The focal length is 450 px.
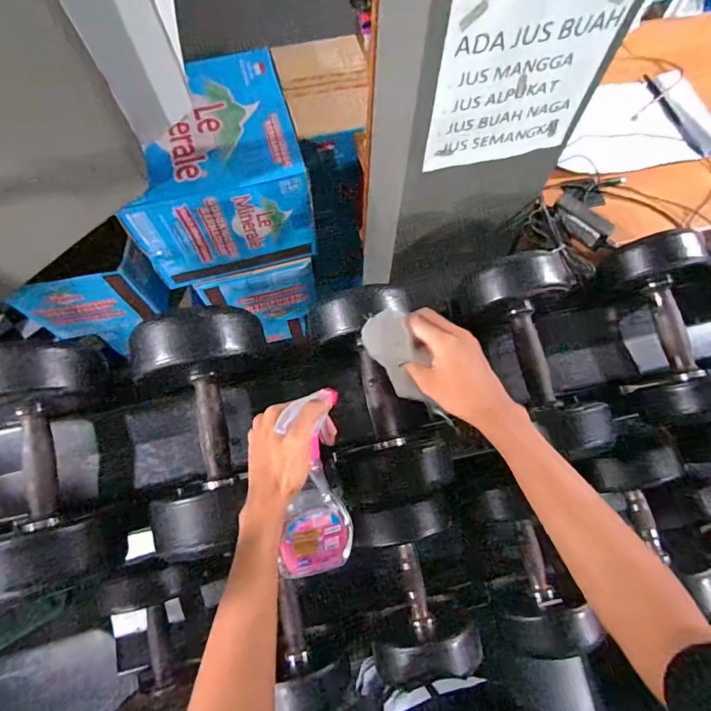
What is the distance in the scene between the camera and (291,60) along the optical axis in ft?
3.09

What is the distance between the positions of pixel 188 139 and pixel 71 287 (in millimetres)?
396

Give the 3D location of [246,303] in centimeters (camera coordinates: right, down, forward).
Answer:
(-26.9, -12.9, 111.8)

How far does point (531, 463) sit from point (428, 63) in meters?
0.43

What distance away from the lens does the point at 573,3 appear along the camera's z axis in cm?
46.8

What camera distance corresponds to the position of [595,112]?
3.120 ft

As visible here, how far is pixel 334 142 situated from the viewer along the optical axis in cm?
89.1

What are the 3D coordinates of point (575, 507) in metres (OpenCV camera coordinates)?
(0.200, 0.138, 0.412)

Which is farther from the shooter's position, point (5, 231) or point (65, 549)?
point (5, 231)

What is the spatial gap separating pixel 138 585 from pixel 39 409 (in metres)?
0.34

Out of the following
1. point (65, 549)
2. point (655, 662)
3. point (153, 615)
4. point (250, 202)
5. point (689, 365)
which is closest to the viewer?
point (655, 662)

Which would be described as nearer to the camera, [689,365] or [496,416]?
[496,416]

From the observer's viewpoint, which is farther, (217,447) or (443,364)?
(217,447)

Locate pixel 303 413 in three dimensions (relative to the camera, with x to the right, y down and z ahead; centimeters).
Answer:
(-5.0, 5.6, 43.8)

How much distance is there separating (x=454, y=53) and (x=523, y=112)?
147mm

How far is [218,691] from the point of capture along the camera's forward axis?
0.33m

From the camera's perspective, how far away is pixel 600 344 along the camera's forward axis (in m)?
0.69

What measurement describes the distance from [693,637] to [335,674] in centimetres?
55.6

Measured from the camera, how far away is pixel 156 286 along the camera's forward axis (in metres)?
1.03

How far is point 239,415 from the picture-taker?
61.4cm

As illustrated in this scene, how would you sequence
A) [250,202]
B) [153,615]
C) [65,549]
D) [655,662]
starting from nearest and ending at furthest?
[655,662], [65,549], [153,615], [250,202]

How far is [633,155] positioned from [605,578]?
2.659 feet

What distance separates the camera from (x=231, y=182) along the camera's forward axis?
2.736 ft
